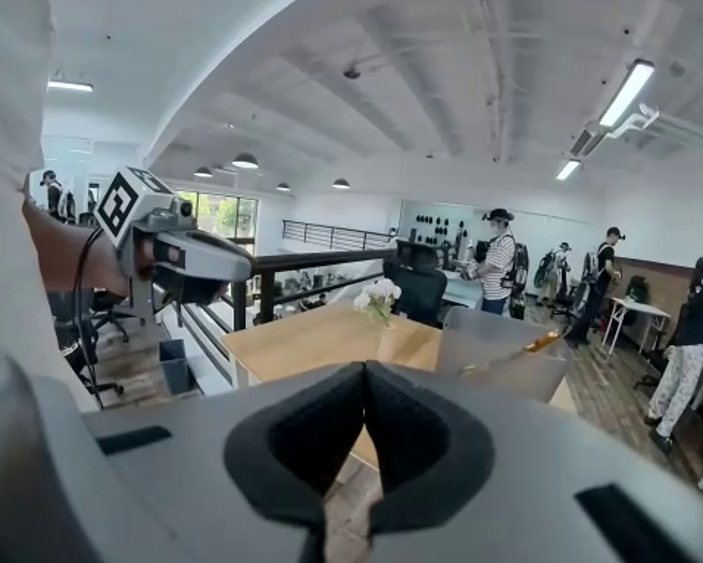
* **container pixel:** (x=508, y=356)
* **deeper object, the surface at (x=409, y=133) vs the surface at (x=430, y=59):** The surface at (x=409, y=133).
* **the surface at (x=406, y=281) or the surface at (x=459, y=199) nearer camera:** The surface at (x=406, y=281).
